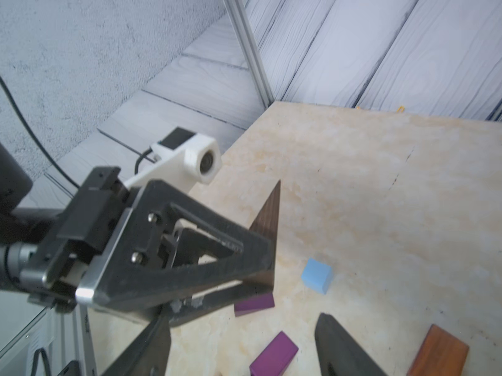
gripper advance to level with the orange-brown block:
5.4 centimeters
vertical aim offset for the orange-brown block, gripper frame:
Down: 12.7 centimeters
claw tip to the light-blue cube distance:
20.3 centimeters
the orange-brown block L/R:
Right
